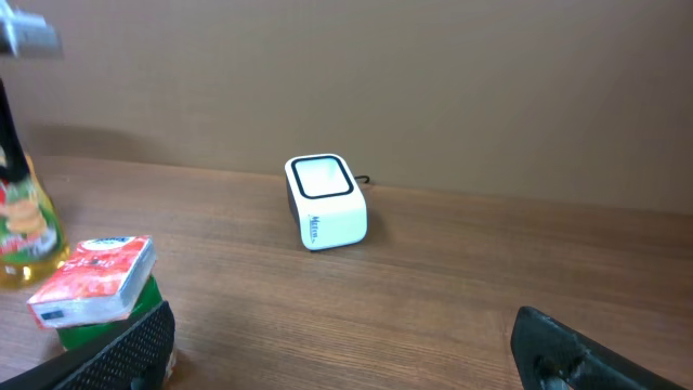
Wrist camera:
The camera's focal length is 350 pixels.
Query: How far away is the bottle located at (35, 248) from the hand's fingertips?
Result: Approximately 32.0 cm
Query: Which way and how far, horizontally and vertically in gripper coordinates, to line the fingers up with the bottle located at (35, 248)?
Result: Left by 25.6 cm, down by 8.9 cm
